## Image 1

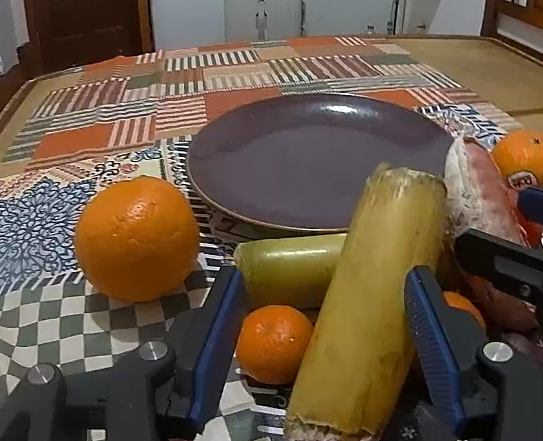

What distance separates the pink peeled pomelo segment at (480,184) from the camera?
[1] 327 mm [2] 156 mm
[2] 156 mm
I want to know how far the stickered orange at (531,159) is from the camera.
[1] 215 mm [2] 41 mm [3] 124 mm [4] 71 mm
[1] 215 mm
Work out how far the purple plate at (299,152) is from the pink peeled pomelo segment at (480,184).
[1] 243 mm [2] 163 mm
[2] 163 mm
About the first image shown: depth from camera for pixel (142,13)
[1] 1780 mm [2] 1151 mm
[1] 1780 mm
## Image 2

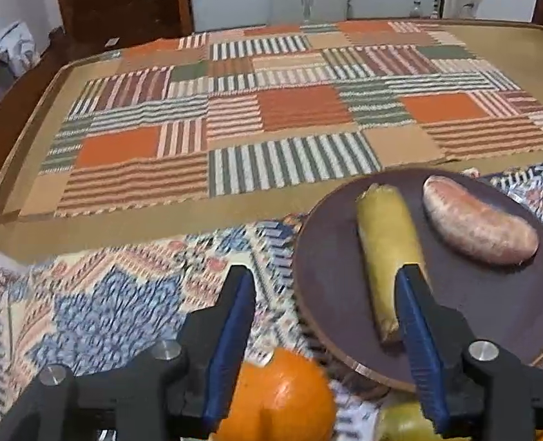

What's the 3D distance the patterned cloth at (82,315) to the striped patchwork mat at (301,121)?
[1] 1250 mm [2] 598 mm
[2] 598 mm
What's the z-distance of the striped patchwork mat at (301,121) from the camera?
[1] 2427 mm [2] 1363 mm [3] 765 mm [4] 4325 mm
[3] 765 mm
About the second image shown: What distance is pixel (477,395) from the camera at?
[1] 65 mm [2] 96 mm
[1] 65 mm
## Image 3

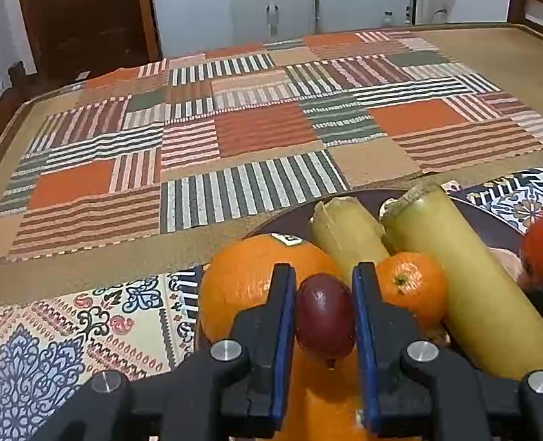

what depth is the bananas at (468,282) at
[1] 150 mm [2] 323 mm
[1] 150 mm
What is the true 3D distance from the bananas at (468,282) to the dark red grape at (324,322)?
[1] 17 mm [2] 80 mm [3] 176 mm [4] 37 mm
[2] 80 mm
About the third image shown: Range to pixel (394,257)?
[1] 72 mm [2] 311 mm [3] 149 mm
[3] 149 mm
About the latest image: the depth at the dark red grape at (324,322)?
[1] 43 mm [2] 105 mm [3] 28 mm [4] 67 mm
[2] 105 mm
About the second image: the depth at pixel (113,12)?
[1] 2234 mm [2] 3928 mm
[1] 2234 mm
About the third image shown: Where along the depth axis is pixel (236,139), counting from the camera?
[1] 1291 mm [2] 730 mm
[2] 730 mm
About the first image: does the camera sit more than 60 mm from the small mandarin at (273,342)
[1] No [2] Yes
[2] Yes
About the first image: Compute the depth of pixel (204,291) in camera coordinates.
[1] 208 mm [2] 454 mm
[1] 208 mm
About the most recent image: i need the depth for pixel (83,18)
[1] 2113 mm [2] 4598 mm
[1] 2113 mm
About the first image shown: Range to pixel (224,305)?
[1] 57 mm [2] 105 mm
[2] 105 mm
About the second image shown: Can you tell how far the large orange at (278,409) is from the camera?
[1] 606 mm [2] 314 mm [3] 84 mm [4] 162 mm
[4] 162 mm
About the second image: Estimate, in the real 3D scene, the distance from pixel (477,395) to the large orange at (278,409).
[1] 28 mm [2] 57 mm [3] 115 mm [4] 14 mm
[3] 115 mm
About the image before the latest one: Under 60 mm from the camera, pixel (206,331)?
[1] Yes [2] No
[2] No
